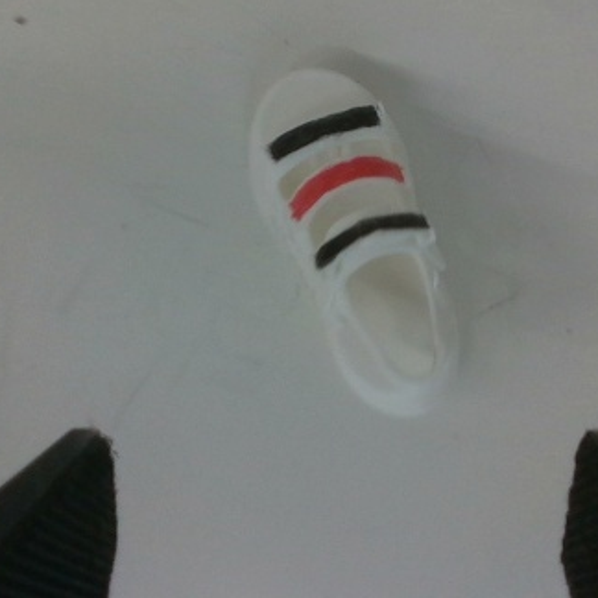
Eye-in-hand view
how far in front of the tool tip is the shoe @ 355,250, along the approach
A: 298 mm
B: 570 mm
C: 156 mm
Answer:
C
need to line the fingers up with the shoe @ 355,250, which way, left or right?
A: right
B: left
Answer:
A
